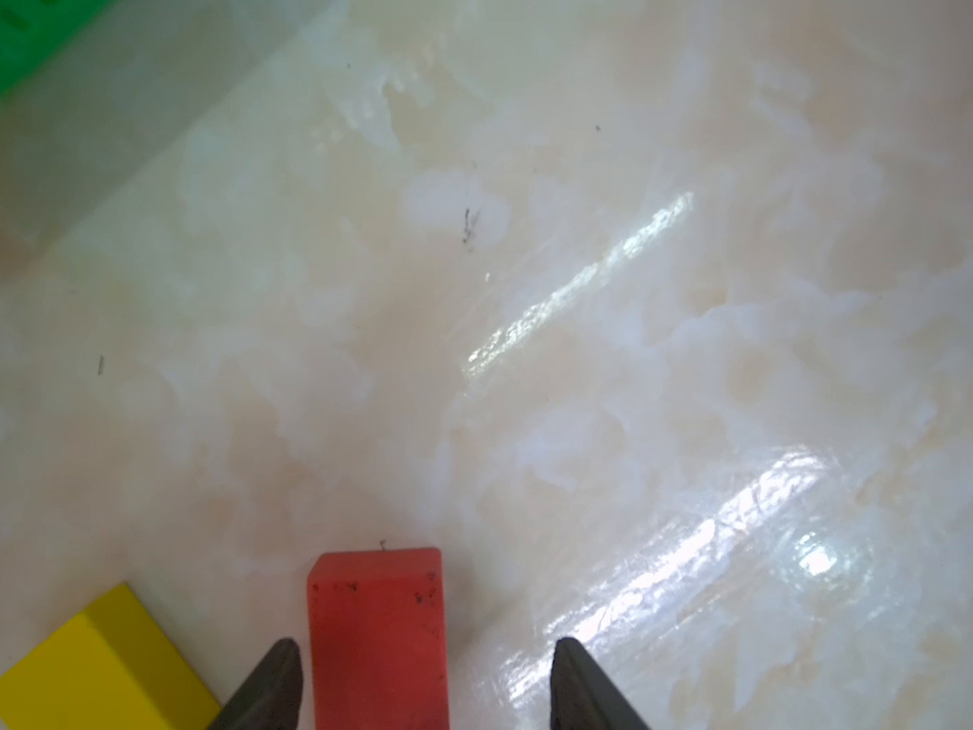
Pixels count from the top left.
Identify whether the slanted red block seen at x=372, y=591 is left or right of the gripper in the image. left
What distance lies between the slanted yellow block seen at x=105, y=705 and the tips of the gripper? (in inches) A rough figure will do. about 3 inches
